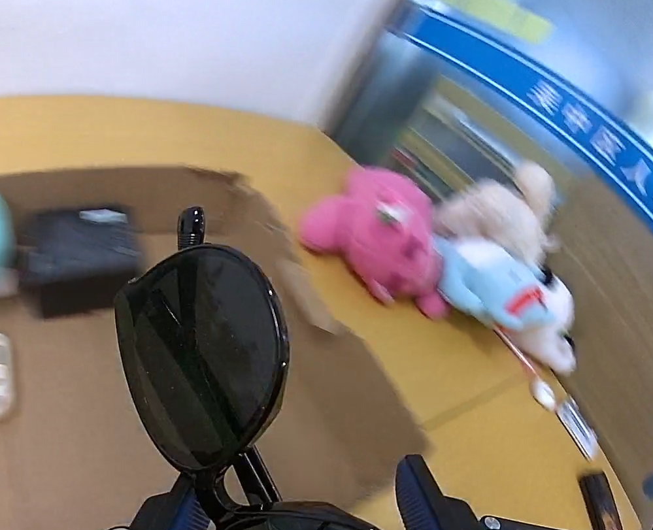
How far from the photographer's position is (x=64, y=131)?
515 millimetres

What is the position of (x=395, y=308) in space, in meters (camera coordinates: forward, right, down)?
(0.534, 0.092, 0.057)

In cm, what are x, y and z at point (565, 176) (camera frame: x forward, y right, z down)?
(65.1, 44.1, -18.8)

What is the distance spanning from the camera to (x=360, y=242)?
1.640 ft

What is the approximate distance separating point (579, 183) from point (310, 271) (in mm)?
527

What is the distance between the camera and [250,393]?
8.8 cm

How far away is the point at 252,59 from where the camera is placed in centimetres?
81.6

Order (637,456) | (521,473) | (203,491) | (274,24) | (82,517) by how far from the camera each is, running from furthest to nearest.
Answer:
(274,24)
(637,456)
(521,473)
(82,517)
(203,491)

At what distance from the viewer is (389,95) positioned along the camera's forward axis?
97.3cm

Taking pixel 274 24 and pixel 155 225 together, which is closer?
pixel 155 225

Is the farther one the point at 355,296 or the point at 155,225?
the point at 355,296

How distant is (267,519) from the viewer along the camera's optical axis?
0.272ft

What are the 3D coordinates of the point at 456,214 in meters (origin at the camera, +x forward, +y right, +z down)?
(0.668, 0.221, -0.094)

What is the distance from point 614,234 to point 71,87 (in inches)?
40.59

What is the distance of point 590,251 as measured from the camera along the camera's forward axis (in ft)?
2.027

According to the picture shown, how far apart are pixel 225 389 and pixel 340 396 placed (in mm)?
240

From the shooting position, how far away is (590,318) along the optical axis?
2.013ft

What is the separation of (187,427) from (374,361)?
21.9cm

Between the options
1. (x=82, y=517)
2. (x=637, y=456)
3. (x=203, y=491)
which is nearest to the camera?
(x=203, y=491)

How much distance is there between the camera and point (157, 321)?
0.097m

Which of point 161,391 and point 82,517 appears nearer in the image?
point 161,391

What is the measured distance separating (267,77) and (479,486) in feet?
2.933

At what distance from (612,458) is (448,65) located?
2.912 feet
